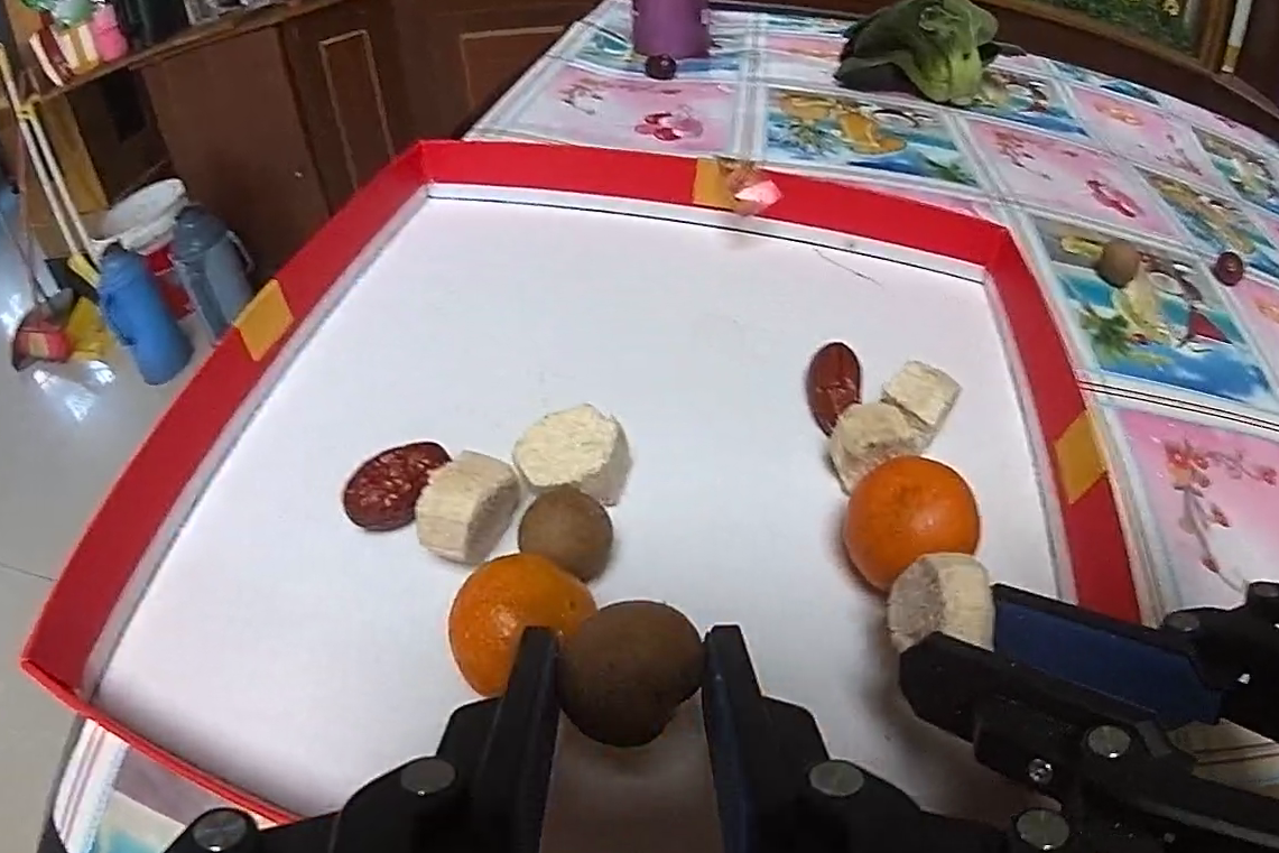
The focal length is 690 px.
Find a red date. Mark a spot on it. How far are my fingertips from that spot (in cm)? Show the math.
Where the fingertips would meet: pixel (625, 656), depth ≈ 13.1 cm
Red date: pixel (396, 484), depth ≈ 16.6 cm
Forward = object depth - fingertip depth = 16.6 - 13.1 = 3.5 cm
Right of the fingertips ≈ -5.7 cm
Down from the fingertips ≈ -3.3 cm
Distance = √(forward² + right² + down²) = √(3.5² + (-5.7)² + (-3.3)²) = 7.5 cm
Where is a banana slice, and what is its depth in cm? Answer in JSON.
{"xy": [939, 602], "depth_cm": 12.3}
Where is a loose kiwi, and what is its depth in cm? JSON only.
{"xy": [1119, 260], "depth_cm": 25.9}
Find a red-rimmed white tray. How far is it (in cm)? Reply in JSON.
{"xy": [164, 434], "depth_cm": 16.5}
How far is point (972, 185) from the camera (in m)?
0.327
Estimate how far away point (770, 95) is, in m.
0.410
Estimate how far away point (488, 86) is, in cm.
126.1
